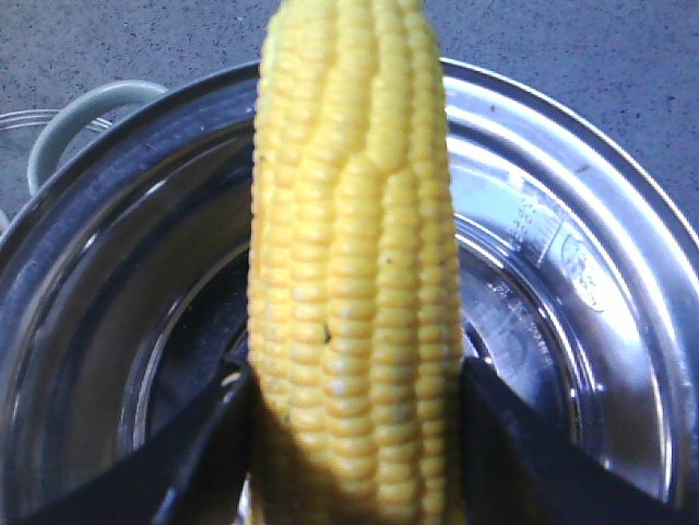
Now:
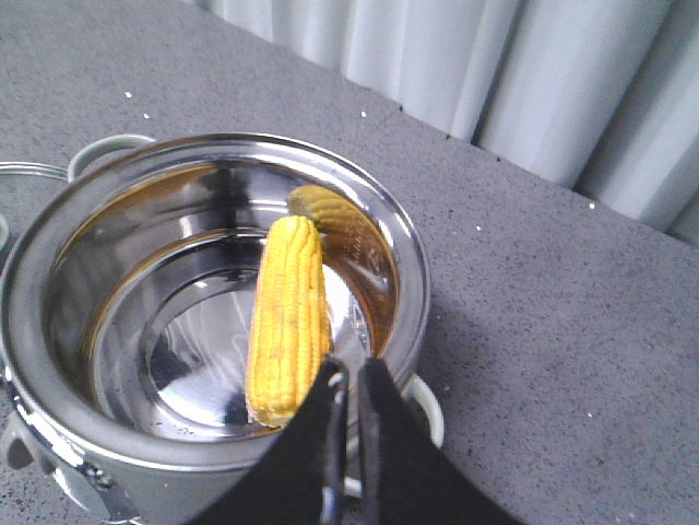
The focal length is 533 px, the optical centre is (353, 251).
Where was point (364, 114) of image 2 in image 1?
out of view
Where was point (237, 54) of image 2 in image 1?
out of view
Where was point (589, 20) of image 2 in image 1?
out of view
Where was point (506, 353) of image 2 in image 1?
out of view
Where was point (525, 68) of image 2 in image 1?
out of view
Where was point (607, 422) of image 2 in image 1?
out of view
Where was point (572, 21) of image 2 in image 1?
out of view
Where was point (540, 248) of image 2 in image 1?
out of view
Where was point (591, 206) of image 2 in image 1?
out of view
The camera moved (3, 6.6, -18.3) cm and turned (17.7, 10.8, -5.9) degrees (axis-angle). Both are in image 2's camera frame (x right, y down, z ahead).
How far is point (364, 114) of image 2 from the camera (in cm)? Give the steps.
Same point in image 1: out of view, so can't triangulate
Estimated depth ≈ 64.9 cm
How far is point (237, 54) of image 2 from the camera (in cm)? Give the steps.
Same point in image 1: out of view, so can't triangulate
Estimated depth ≈ 70.5 cm
